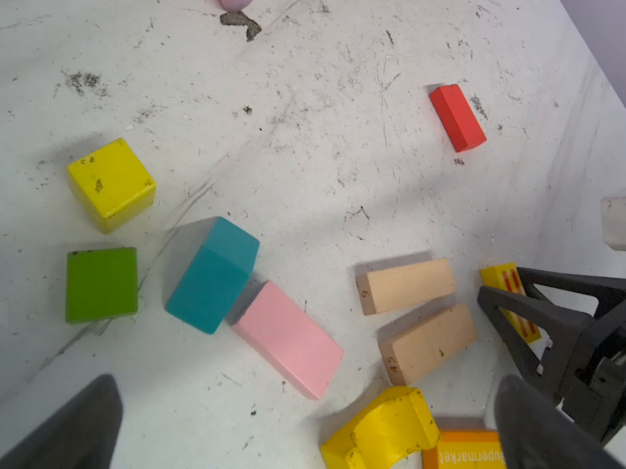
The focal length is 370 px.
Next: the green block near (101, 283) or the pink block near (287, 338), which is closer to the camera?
The green block is nearer.
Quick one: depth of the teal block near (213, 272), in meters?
Roughly 0.194 m.
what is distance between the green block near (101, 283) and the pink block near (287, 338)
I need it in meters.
Estimated: 0.098 m.
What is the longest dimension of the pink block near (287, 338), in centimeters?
Around 6.0 cm long.
